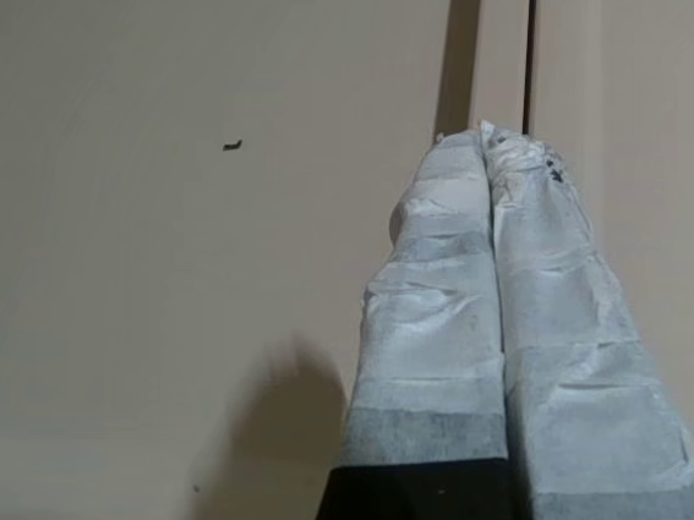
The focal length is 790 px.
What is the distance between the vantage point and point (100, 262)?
9.46 inches

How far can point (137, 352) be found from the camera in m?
0.23

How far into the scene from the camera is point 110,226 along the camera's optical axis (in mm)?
242

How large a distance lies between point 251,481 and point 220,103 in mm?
119

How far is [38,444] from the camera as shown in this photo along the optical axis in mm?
218

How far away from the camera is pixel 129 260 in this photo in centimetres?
24.0

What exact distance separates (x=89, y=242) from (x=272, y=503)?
9.6 centimetres

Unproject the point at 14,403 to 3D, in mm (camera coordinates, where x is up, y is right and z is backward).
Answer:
(-38, -90, -225)

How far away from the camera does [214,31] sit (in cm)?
27.1

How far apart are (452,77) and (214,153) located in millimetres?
82

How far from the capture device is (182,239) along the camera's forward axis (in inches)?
9.39

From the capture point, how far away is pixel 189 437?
0.22m

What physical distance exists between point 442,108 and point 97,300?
0.12 m

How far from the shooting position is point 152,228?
24.1 cm

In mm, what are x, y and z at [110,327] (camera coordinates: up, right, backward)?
(-19, -67, -232)

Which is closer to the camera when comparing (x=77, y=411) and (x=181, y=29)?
(x=77, y=411)

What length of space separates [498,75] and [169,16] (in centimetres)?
11.7

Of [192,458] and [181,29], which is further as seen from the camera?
[181,29]

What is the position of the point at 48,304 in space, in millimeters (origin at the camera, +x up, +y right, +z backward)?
(-12, -86, -236)

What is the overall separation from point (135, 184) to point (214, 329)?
0.180 feet
